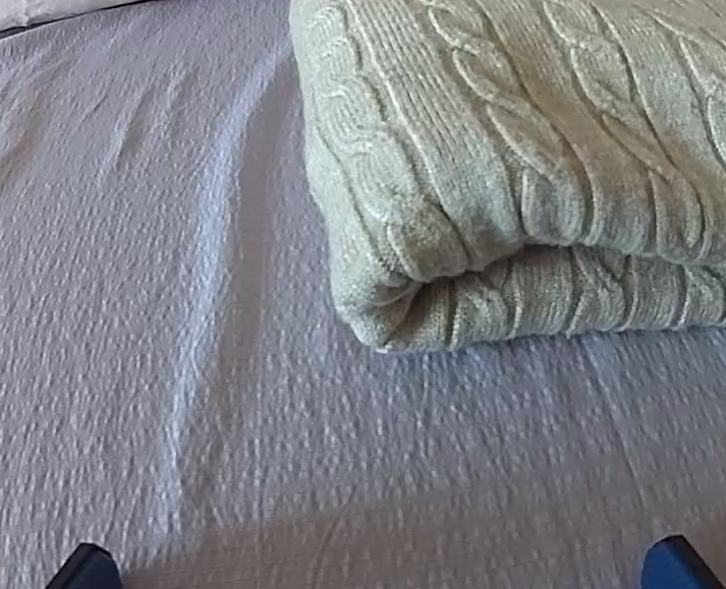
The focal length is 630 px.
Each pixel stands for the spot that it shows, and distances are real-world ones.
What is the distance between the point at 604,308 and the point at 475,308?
0.03 m

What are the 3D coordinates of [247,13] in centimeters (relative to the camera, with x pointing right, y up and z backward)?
(-5.3, 13.1, -26.7)

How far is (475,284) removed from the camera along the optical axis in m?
0.13

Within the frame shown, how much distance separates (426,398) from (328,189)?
4.8cm

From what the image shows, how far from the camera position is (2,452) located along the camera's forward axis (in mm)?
124

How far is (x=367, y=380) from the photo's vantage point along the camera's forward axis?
5.33 inches

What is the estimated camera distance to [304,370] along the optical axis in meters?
0.14

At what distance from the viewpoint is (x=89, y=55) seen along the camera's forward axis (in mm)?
256

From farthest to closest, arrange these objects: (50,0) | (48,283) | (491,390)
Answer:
(50,0) → (48,283) → (491,390)

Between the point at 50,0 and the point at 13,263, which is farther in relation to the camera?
the point at 50,0

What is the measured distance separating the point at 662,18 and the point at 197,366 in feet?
0.45

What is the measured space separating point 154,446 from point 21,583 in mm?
42

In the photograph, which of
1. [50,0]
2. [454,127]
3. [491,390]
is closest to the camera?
[454,127]

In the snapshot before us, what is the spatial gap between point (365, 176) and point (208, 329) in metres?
0.06

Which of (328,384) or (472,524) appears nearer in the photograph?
(472,524)

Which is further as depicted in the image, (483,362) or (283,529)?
(483,362)

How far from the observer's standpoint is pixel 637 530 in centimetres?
10.9

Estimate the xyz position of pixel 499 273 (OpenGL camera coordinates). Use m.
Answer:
(0.028, 0.005, -0.126)

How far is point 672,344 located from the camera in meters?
0.14

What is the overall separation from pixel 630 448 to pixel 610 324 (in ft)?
0.09

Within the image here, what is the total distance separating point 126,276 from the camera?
16.0 centimetres

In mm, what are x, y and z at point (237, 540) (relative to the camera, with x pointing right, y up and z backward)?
(-24, -46, -111)

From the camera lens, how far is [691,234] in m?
0.11
